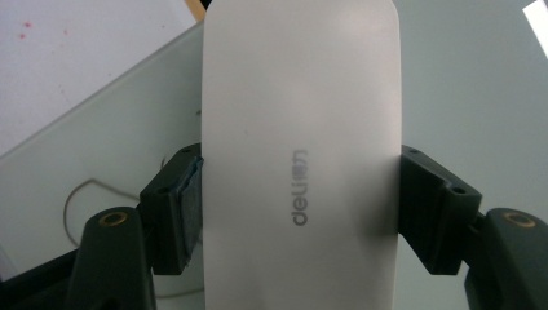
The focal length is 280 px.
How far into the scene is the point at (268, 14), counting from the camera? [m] 0.084 m
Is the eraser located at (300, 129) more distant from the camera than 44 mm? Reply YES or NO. YES
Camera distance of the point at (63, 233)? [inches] 4.7 in
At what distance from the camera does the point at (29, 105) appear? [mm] 163 mm
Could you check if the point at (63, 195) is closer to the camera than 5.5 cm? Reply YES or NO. NO
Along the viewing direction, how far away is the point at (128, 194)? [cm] 11.7 cm
